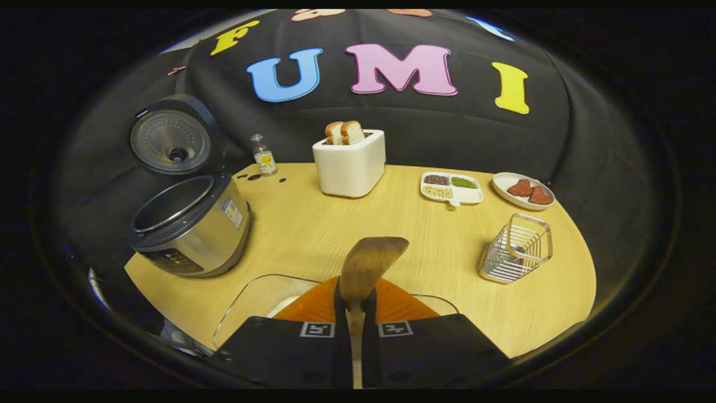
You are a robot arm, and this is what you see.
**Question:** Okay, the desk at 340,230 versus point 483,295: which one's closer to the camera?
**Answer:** Point 483,295.

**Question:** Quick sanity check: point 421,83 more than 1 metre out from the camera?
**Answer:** No.

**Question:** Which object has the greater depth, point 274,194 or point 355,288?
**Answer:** Point 274,194.

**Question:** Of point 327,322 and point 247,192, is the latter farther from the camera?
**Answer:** Yes.

